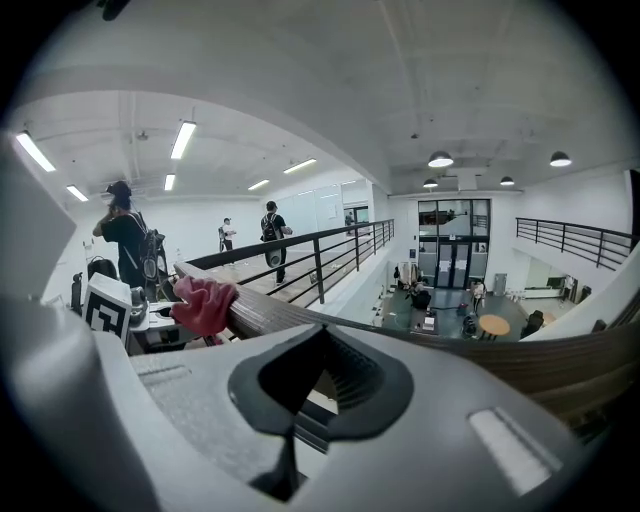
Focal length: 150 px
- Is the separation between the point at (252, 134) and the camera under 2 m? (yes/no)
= no
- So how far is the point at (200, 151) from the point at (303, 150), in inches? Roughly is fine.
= 123
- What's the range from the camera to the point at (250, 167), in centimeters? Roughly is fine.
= 493
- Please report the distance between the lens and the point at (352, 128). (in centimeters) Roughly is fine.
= 221
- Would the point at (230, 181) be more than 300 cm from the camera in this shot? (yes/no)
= yes
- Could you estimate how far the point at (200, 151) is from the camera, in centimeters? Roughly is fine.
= 304
